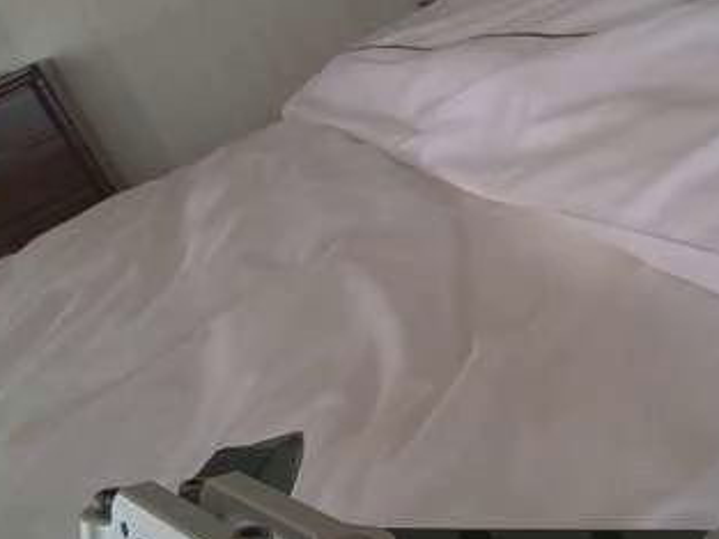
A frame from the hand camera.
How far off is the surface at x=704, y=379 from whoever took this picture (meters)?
0.391
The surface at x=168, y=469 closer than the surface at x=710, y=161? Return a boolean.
False
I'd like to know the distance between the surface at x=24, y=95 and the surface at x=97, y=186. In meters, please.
0.339
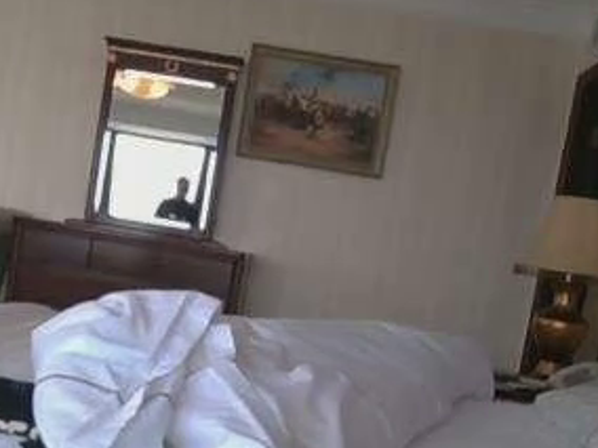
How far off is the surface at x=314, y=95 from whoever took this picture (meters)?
4.394
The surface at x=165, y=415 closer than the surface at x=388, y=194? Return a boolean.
True
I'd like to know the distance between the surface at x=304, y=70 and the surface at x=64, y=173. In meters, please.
1.357
